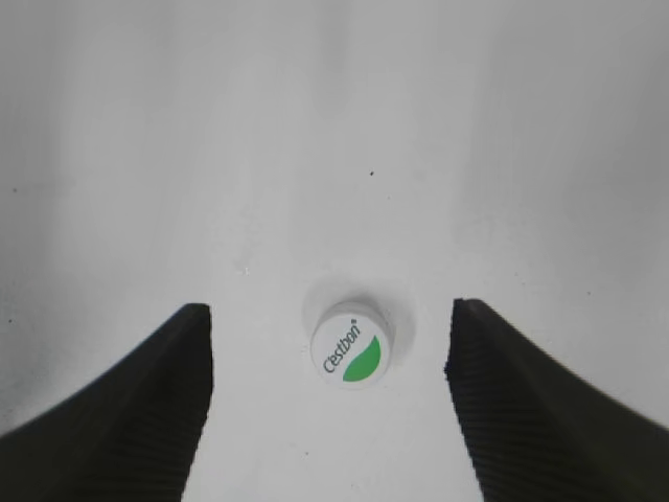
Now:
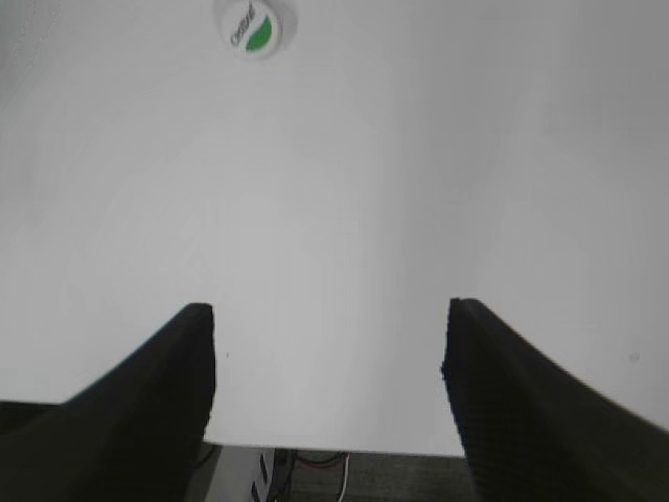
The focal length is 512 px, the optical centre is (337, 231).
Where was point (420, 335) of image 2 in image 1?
out of view
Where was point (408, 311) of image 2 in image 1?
out of view
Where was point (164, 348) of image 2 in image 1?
on the gripper
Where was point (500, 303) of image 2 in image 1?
out of view
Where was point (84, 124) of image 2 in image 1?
hidden
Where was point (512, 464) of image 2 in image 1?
on the gripper
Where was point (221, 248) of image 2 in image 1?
out of view
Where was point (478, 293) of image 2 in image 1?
out of view
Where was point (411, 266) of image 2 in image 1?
out of view
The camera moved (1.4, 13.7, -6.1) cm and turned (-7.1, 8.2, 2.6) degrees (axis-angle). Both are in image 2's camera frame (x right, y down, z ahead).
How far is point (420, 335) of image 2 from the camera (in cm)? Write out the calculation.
Match in image 1: out of view, so can't triangulate
Depth ≈ 35.3 cm
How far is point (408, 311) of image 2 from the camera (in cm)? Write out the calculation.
Match in image 1: out of view, so can't triangulate
Depth ≈ 34.8 cm
